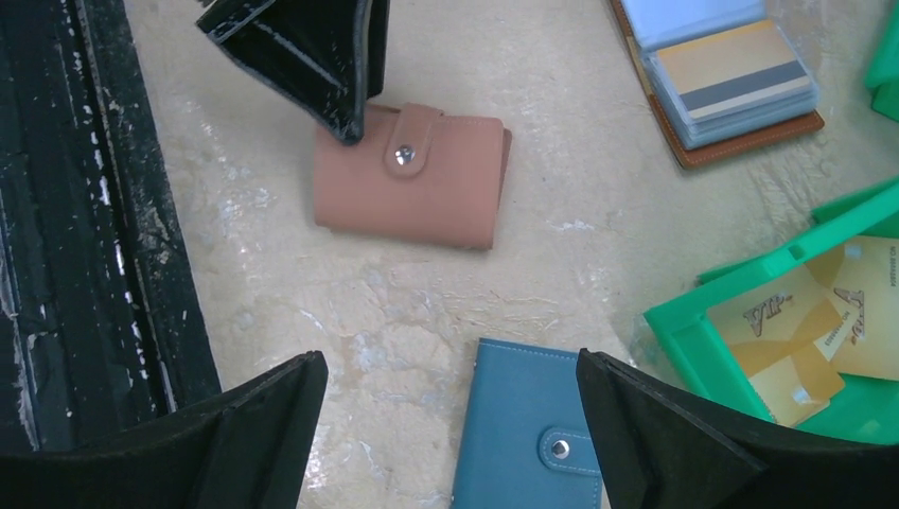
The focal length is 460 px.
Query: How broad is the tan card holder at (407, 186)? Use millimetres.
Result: roughly 108 mm
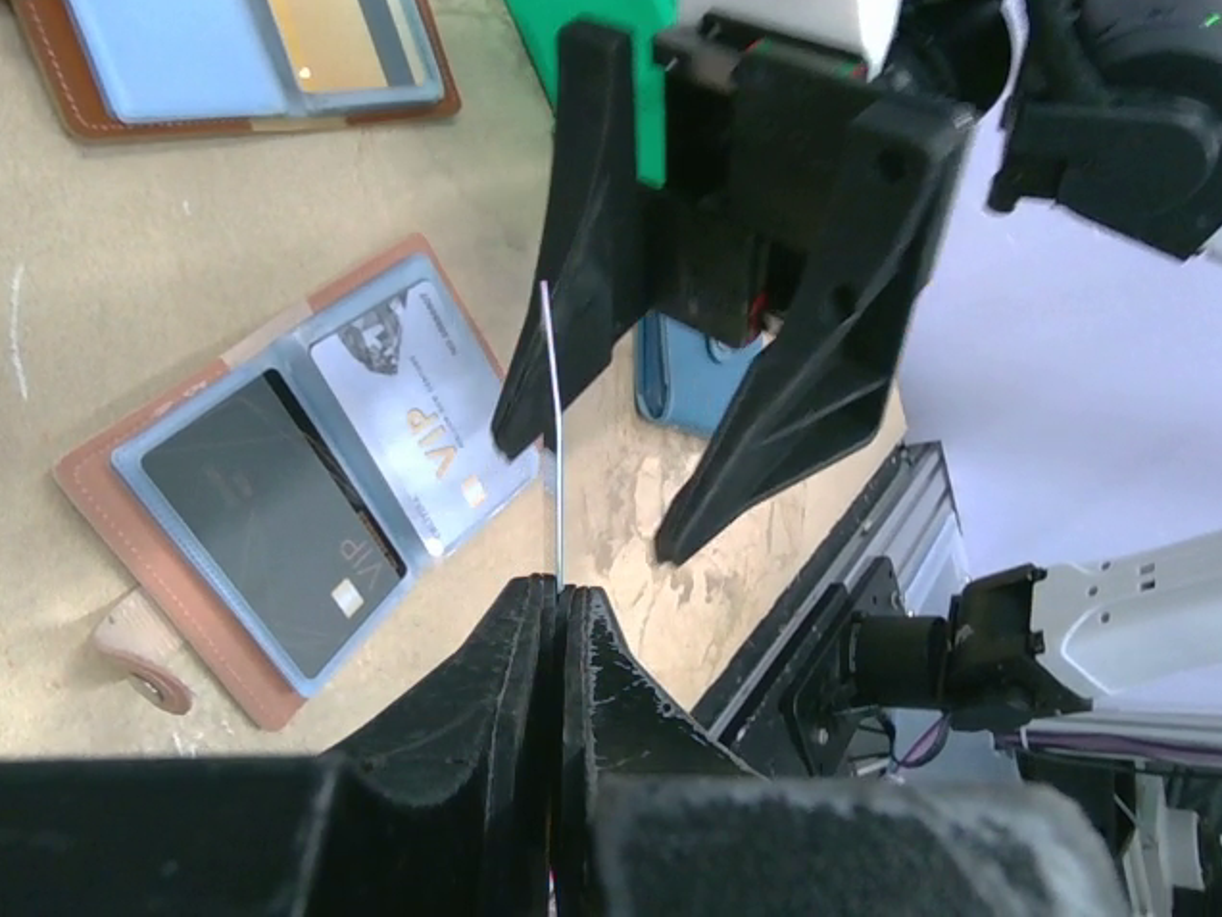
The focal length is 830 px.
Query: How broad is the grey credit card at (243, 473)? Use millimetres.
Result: roughly 49 mm
